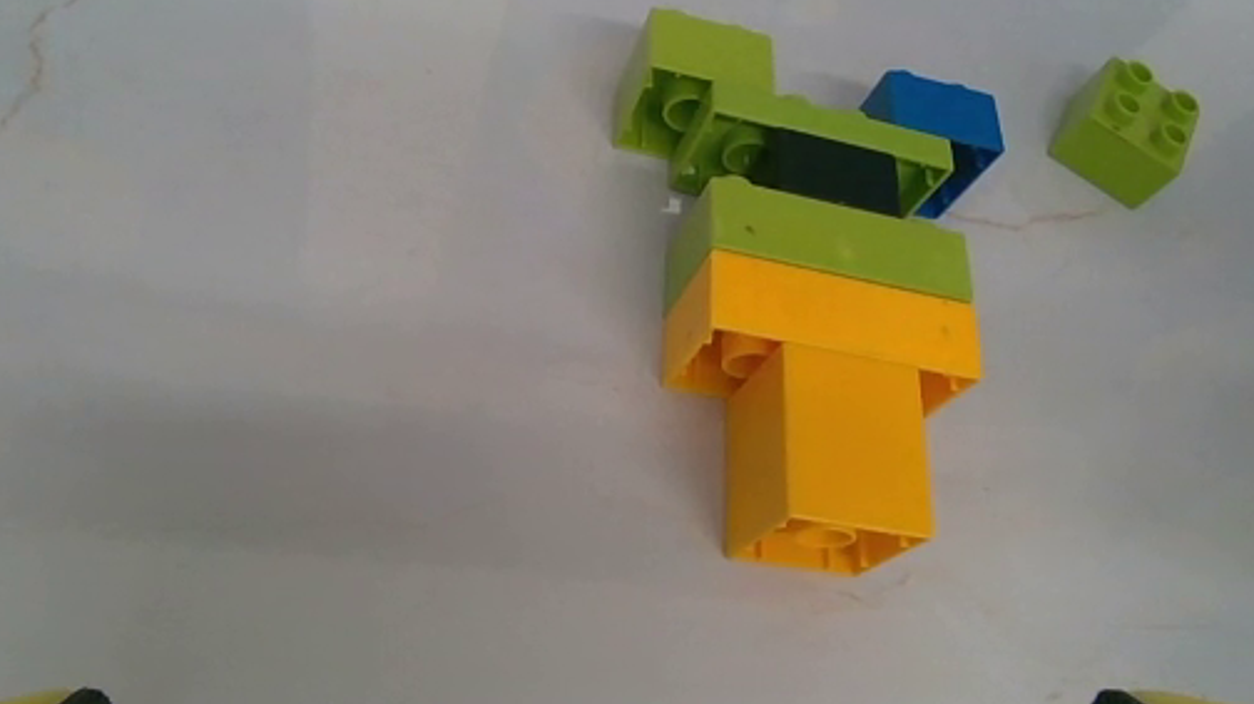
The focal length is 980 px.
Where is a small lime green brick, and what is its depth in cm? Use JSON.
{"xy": [1125, 130], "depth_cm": 28.1}
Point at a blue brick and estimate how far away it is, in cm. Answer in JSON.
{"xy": [949, 110], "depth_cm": 24.5}
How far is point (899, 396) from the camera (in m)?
0.202
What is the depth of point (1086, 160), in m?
0.290
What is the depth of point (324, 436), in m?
0.200
